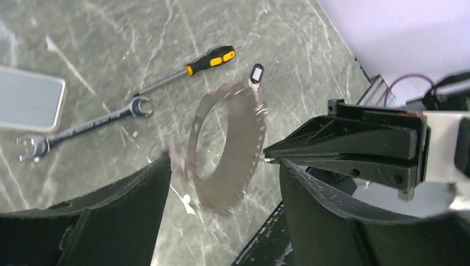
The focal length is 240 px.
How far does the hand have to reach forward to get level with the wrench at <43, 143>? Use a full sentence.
For the fingertips to be even with the wrench at <43, 143>, the arm must advance 9.6cm.
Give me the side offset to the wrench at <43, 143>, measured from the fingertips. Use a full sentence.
Taken left-right from the claw, the wrench at <43, 143> is located 23.5cm left.
